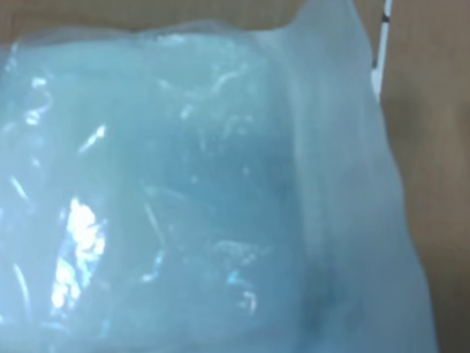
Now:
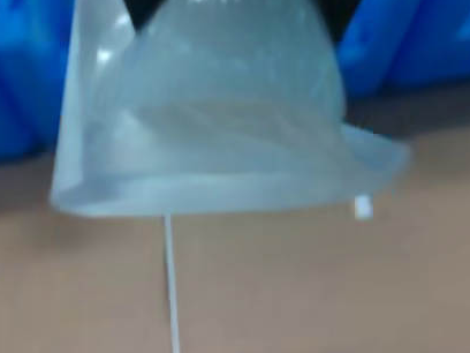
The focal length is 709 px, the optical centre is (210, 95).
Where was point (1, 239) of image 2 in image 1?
out of view
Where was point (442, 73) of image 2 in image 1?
out of view
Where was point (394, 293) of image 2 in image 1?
out of view
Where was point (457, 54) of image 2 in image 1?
out of view
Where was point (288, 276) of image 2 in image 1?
out of view
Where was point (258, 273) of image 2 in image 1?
out of view
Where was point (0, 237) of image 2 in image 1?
out of view
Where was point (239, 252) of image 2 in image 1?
out of view
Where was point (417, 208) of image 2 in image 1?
out of view
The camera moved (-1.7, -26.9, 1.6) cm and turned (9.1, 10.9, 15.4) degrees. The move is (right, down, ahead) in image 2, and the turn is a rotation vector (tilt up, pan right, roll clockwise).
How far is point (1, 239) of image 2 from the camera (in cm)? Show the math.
In image 1: out of view, so can't triangulate
Estimated depth ≈ 29.3 cm
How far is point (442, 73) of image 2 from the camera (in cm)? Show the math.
In image 1: out of view, so can't triangulate
Estimated depth ≈ 30.5 cm
